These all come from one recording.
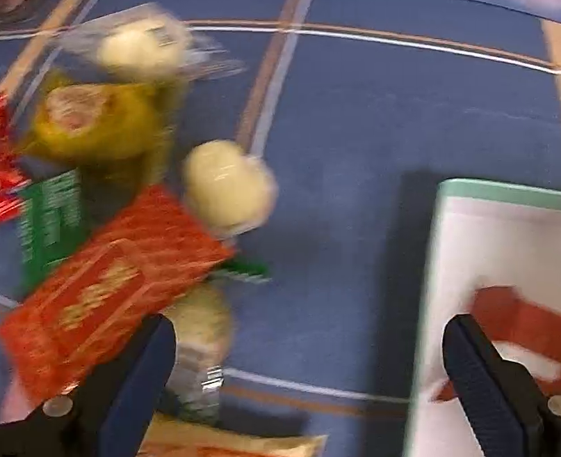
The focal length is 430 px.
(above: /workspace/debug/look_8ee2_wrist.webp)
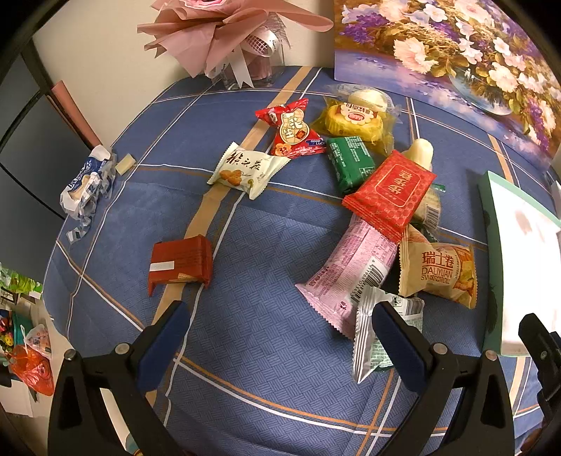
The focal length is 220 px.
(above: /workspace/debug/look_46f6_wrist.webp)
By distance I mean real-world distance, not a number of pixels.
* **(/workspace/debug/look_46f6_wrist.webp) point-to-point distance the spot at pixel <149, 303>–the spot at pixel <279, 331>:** 14.5 cm
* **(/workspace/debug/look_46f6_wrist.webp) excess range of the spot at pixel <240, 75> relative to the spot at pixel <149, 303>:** 9.6 cm
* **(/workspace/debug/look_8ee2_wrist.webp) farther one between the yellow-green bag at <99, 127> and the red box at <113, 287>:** The yellow-green bag
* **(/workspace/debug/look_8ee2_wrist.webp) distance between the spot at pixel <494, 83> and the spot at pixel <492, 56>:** 2.8 cm
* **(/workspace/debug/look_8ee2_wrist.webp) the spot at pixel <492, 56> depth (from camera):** 25.2 cm
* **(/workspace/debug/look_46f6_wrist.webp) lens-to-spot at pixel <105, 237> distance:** 25.0 cm
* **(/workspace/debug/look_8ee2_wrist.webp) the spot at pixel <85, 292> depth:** 17.7 cm
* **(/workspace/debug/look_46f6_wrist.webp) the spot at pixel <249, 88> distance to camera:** 35.5 cm
